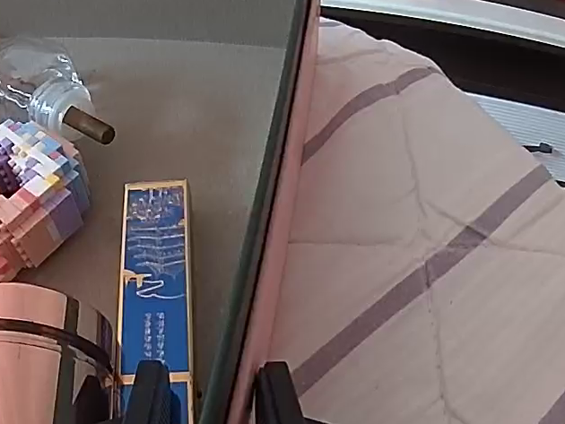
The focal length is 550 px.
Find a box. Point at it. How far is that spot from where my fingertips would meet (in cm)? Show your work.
Where the fingertips would meet: pixel (209, 395), depth ~ 12.9 cm
Box: pixel (153, 307), depth ~ 14.4 cm
Ahead = object depth - fingertip depth = 14.4 - 12.9 = 1.5 cm
Right of the fingertips ~ -1.5 cm
Down from the fingertips ~ -2.0 cm
Straight-line distance = sqrt(ahead**2 + right**2 + down**2) = sqrt(1.5**2 + (-1.5)**2 + (-2.0)**2) = 2.9 cm
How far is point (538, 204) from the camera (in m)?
0.172
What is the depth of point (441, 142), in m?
0.192
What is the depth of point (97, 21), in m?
0.240
